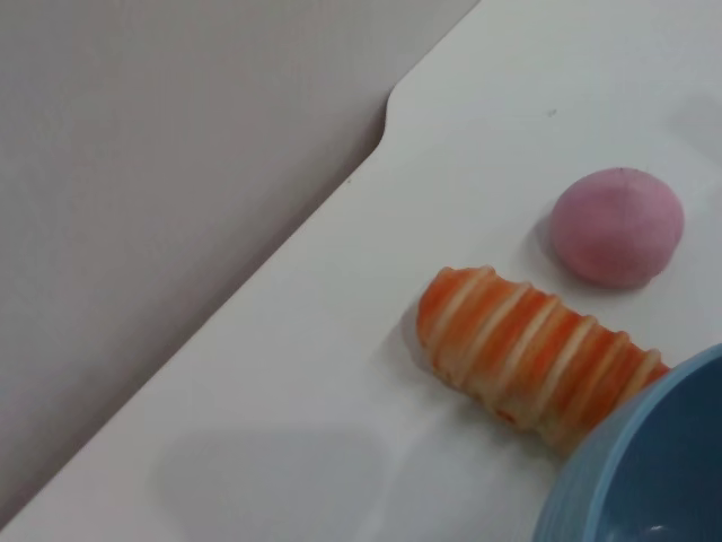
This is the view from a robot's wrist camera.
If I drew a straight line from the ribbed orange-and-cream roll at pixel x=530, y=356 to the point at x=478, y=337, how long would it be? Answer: 0.9 inches
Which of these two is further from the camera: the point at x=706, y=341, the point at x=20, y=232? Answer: the point at x=706, y=341
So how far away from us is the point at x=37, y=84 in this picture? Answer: 9.9 inches
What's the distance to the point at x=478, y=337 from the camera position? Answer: 12.3 inches
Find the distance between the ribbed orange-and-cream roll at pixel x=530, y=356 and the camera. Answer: 12.0 inches
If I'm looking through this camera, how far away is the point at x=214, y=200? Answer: 14.4 inches
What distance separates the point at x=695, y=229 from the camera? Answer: 15.0 inches
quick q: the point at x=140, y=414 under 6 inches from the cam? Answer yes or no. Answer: no
